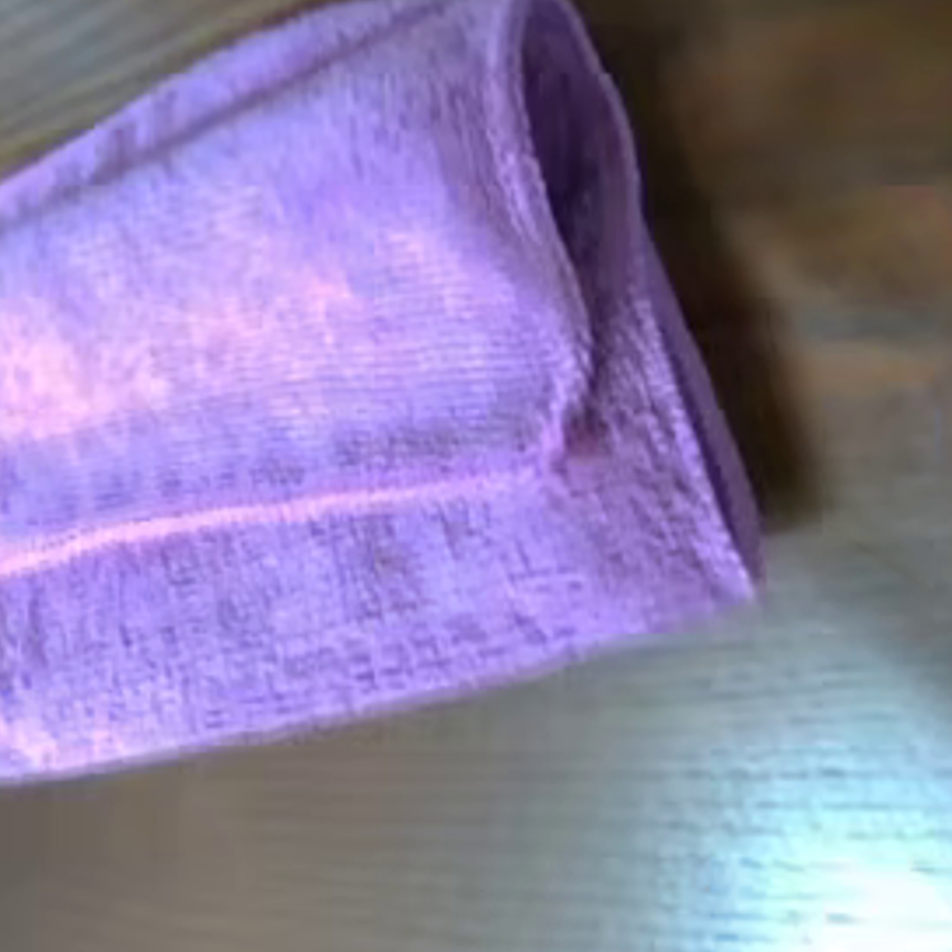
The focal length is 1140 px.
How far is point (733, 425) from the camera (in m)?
0.156
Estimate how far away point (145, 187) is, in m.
0.178
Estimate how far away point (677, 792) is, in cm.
16.2
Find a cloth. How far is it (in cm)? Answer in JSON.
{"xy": [243, 460], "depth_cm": 18.6}
